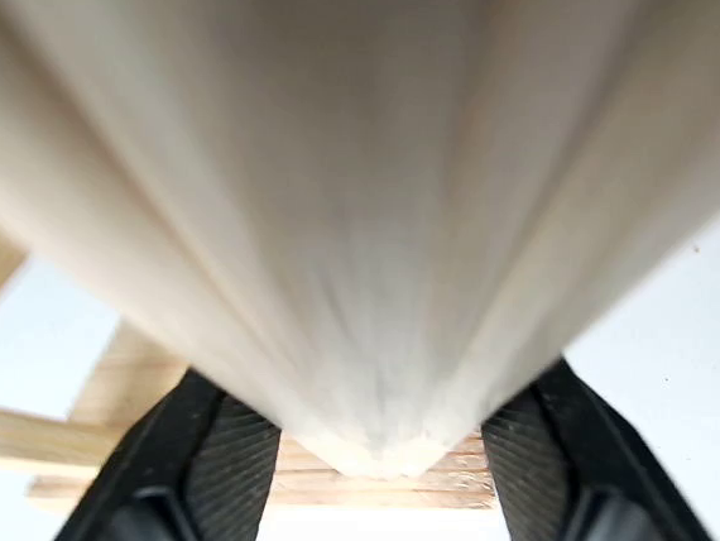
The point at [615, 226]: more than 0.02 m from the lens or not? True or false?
True
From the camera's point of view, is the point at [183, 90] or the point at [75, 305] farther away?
The point at [75, 305]
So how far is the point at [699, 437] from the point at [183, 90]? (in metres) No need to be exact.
0.25 m
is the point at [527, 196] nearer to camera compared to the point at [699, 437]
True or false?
True
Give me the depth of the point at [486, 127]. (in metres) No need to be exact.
0.04 m
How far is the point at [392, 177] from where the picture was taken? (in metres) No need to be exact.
0.04 m
